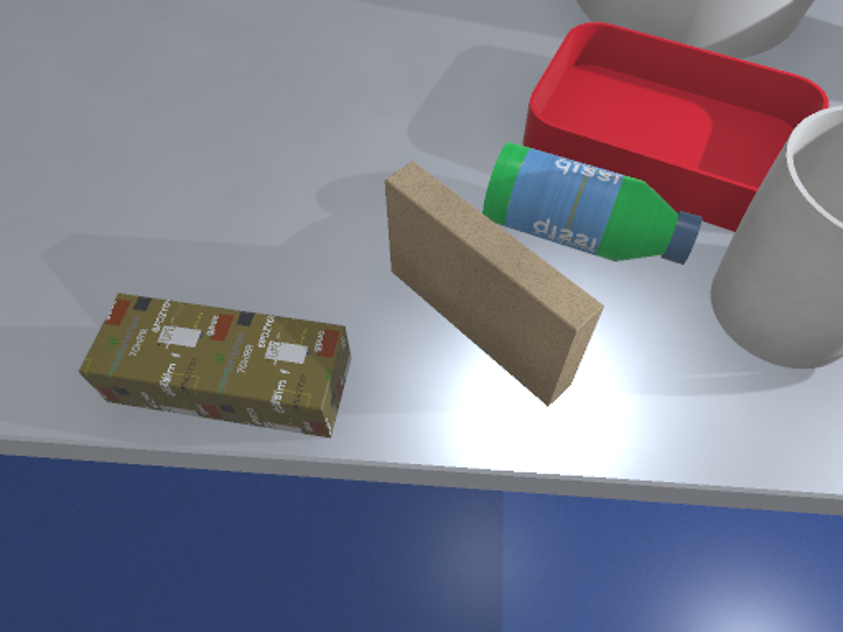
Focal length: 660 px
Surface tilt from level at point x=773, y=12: 83 deg
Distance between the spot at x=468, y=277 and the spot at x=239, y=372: 5 inches
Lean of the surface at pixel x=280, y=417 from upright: 0 deg
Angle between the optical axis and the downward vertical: 32 deg
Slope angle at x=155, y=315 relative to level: 0 deg
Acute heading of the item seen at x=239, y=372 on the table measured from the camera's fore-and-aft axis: 80 deg
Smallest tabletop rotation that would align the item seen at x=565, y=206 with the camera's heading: 66 deg
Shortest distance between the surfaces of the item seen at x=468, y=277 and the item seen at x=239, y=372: 2 inches
